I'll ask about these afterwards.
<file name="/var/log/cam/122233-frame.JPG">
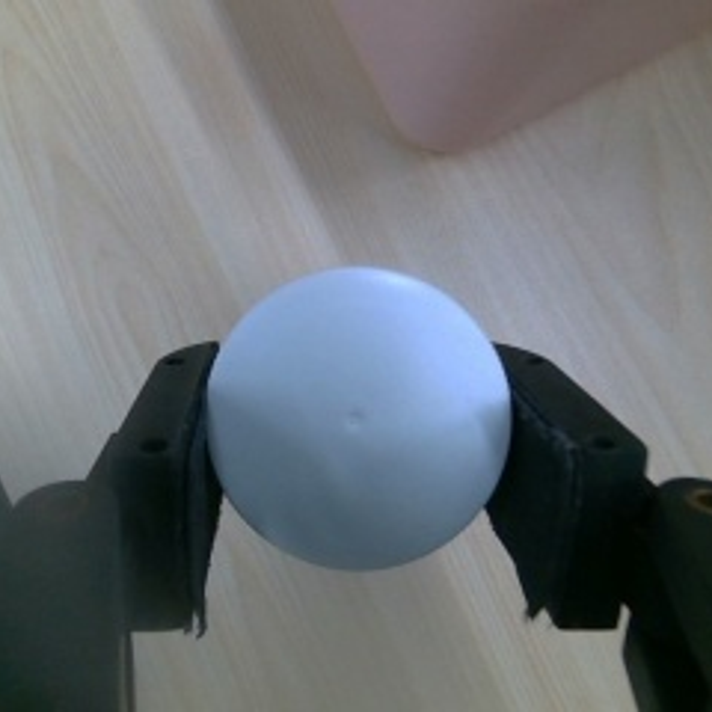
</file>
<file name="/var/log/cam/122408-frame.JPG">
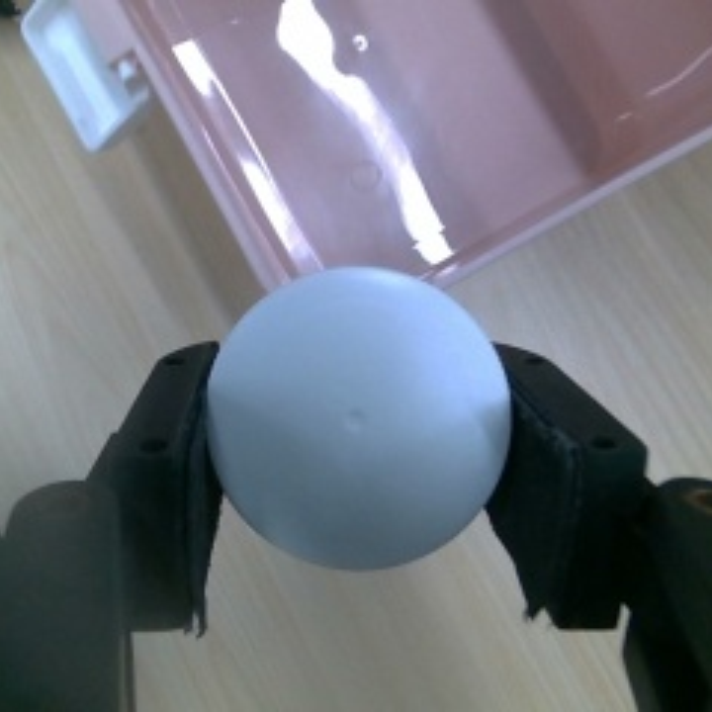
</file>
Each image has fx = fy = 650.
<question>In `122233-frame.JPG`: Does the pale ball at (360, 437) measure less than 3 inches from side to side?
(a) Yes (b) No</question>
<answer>a</answer>
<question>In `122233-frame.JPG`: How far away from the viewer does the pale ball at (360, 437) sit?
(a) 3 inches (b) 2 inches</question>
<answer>a</answer>
